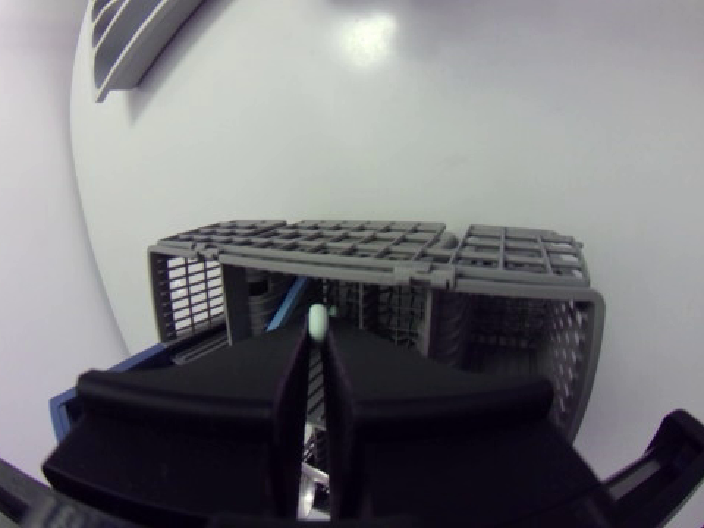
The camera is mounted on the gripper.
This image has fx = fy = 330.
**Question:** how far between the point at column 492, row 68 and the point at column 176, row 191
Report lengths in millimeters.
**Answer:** 324 millimeters

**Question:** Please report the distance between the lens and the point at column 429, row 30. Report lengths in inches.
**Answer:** 7.1 inches

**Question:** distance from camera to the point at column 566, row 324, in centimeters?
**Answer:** 11.6 centimeters

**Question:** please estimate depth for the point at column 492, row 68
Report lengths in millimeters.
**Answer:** 171 millimeters

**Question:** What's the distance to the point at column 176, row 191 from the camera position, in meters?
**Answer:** 0.322 meters

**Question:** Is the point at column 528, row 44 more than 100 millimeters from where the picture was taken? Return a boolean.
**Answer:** true

